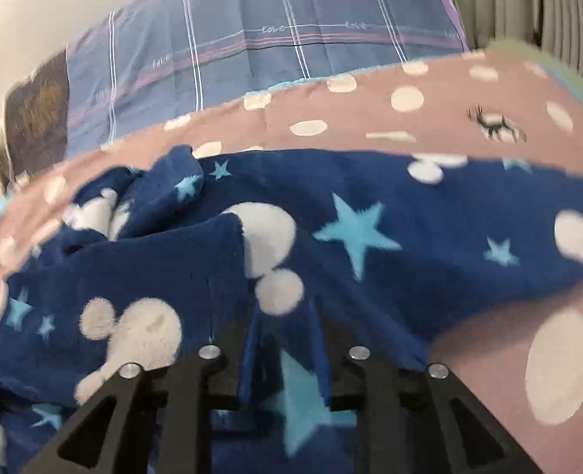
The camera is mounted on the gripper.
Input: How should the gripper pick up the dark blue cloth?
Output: Pinch a raised fold and lift gently
Input: Looking at this photo, what's the depth of the point at (368,106) (cm)? Just the number.
Output: 44.2
Input: How far is point (201,379) from where the picture was taken (cm)? Just the number.
Output: 6.3
Input: Of point (97,82) and point (230,190), which is a longer way from the camera?
Output: point (97,82)
Input: Quick one: depth of point (396,120) (cm)? Just the number.
Output: 38.8
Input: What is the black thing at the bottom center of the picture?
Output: A robot gripper
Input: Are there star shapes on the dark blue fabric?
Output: Yes, light blue stars
